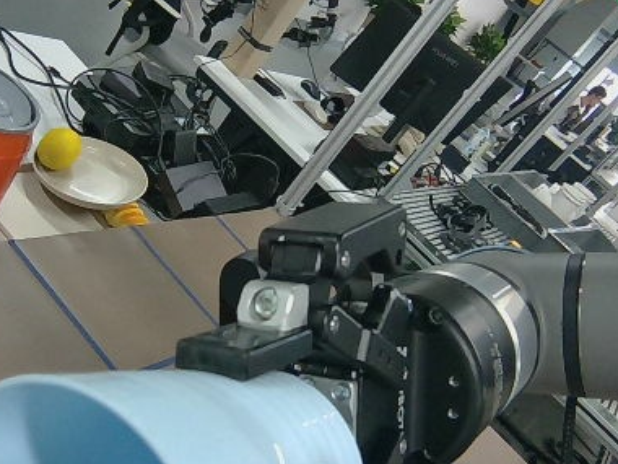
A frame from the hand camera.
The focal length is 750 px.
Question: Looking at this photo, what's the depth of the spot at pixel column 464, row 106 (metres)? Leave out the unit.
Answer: 2.04

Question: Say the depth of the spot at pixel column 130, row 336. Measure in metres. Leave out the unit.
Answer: 0.95

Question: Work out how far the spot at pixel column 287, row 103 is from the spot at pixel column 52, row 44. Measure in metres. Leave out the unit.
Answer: 0.98

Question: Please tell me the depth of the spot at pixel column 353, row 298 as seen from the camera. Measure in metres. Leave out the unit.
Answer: 0.27

